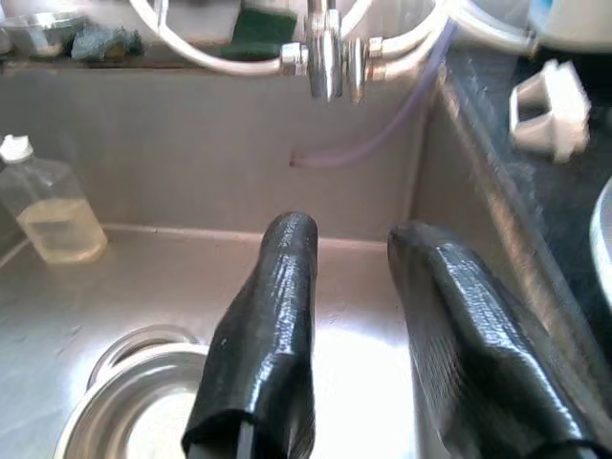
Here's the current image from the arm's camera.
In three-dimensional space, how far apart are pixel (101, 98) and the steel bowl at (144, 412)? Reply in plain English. The distance from pixel (101, 98) to the steel bowl at (144, 412) is 34.1 centimeters.
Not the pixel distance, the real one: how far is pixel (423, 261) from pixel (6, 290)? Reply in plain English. The 3D distance between pixel (423, 261) and pixel (6, 290) comes to 52.9 centimeters.
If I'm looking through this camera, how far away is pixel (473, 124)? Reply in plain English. Along the camera's viewing axis, pixel (473, 124) is 26.4 centimeters out.
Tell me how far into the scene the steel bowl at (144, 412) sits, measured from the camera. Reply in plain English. The distance between the lens and the steel bowl at (144, 412) is 33.7 centimeters.
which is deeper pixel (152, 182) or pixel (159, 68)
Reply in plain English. Comparing pixel (152, 182) with pixel (159, 68), the object at greater depth is pixel (152, 182).
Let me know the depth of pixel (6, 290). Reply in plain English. Pixel (6, 290) appears at a camera distance of 44.4 centimeters.
